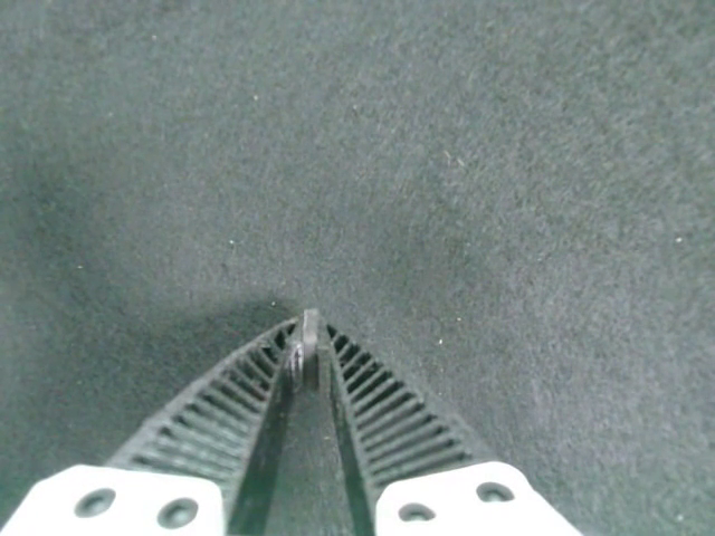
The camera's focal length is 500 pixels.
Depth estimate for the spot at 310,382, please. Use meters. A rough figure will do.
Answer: 0.13 meters
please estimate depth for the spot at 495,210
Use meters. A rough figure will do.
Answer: 0.14 meters
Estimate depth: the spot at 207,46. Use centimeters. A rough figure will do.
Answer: 16 centimeters
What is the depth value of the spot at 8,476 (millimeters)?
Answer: 147 millimeters
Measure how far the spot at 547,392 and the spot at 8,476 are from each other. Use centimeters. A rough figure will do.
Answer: 16 centimeters
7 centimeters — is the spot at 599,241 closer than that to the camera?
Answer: no
